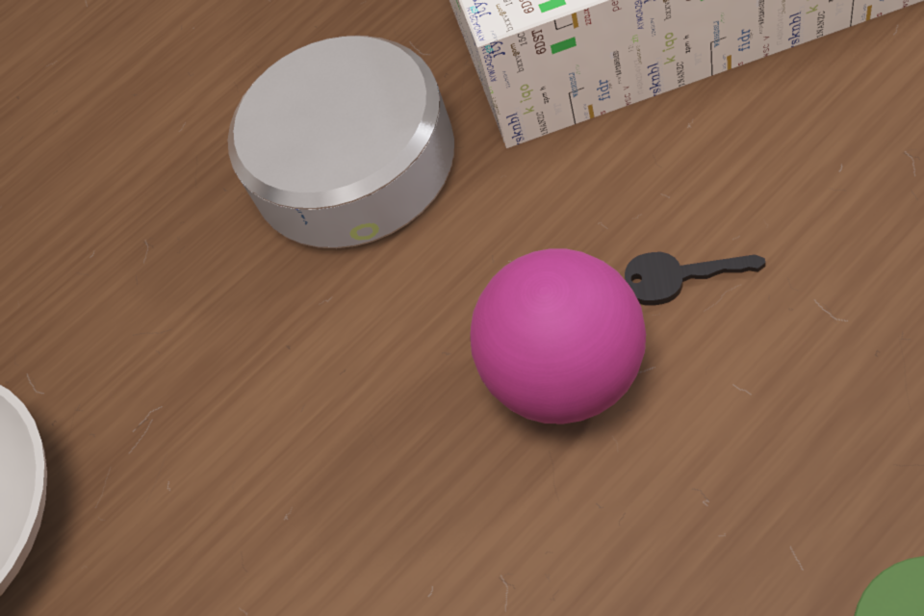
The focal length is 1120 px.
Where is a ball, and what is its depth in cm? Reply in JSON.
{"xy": [557, 336], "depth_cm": 33.4}
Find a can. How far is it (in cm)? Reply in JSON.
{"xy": [343, 141], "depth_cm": 41.7}
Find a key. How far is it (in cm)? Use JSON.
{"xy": [671, 275], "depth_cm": 39.4}
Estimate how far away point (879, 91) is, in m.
0.419
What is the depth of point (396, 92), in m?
0.424
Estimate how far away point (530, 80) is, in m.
0.415
